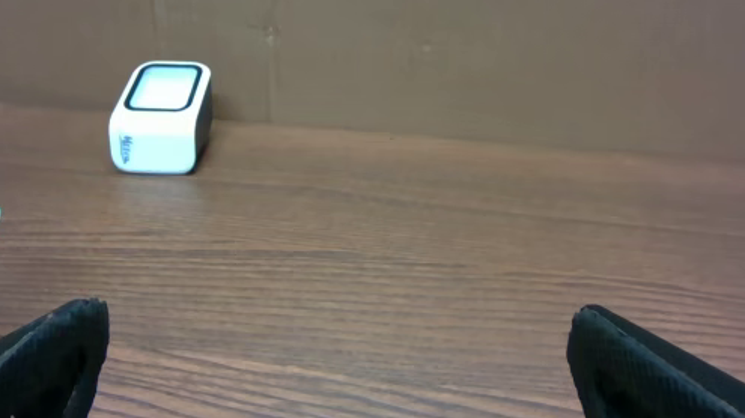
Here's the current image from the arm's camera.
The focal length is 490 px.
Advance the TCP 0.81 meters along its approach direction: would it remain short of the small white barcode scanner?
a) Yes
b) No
b
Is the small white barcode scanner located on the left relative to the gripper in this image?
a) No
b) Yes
b
